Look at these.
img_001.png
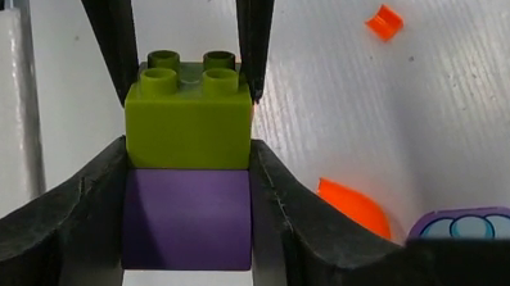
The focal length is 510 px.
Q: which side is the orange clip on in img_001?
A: right
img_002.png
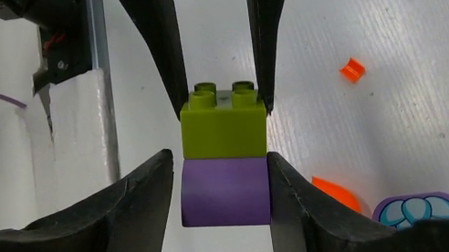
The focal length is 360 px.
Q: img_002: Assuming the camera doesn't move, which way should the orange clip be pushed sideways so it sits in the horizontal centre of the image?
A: left
